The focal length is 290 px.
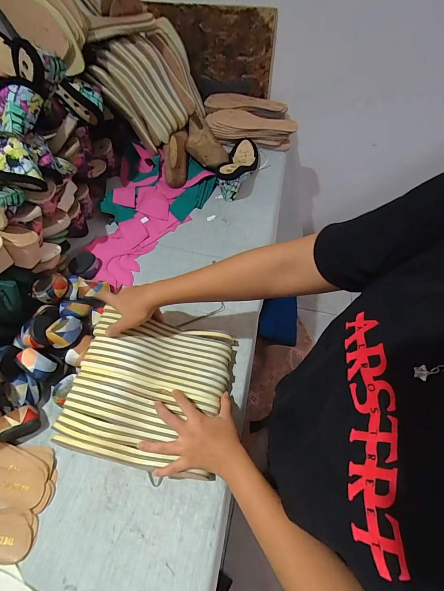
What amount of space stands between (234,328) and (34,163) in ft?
1.571

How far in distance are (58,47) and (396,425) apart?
33.54 inches

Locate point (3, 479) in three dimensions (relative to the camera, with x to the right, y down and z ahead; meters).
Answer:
(-0.356, 0.301, 0.476)

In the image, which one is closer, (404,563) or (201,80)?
(404,563)

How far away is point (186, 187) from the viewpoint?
2.578ft

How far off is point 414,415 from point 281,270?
218mm

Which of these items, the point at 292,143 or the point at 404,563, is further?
the point at 292,143

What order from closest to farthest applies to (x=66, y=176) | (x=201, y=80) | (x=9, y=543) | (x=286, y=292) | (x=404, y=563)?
(x=404, y=563), (x=286, y=292), (x=9, y=543), (x=66, y=176), (x=201, y=80)

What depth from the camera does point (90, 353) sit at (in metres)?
0.493

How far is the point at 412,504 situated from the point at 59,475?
52.9 cm

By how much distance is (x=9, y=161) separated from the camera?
49.7cm

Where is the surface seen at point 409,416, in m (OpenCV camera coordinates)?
(0.115, 0.074, 0.179)

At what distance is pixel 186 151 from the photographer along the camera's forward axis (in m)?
0.787

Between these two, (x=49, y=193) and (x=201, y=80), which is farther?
(x=201, y=80)

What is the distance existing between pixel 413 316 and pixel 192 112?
2.750ft

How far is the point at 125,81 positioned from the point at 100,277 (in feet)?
1.564

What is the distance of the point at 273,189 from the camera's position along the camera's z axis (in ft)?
2.558

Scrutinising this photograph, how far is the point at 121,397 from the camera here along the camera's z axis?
46.8cm

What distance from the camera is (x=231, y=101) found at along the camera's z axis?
0.864m

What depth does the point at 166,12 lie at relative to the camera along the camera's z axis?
0.702 metres

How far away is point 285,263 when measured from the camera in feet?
1.174

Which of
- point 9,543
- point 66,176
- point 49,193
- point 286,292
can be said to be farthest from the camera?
point 66,176

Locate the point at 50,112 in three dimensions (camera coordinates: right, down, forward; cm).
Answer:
(-36.4, -38.9, 62.0)
